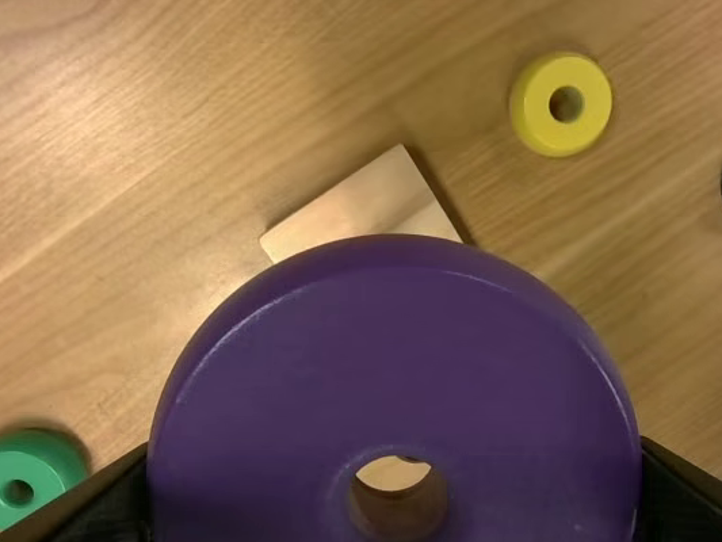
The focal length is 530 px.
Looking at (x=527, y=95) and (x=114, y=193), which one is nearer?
(x=527, y=95)

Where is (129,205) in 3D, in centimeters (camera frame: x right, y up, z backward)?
(-11.7, 3.3, -27.4)

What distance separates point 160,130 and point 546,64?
18.9 cm

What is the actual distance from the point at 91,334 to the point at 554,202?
0.844 feet

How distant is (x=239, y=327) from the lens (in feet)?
0.23

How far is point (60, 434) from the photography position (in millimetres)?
301

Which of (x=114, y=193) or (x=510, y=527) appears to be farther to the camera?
(x=114, y=193)

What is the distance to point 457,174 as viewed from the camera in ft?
0.90

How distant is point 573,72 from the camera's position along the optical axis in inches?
9.62

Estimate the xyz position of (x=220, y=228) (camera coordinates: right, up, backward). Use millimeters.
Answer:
(-72, 22, -278)

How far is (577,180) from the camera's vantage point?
27.5cm

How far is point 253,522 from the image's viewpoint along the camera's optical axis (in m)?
0.08

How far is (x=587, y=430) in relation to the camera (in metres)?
0.07

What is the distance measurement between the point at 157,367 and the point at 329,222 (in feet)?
0.42

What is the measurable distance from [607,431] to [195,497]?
59mm

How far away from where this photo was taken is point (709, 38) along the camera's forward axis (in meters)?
0.26

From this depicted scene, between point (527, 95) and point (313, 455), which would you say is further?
point (527, 95)
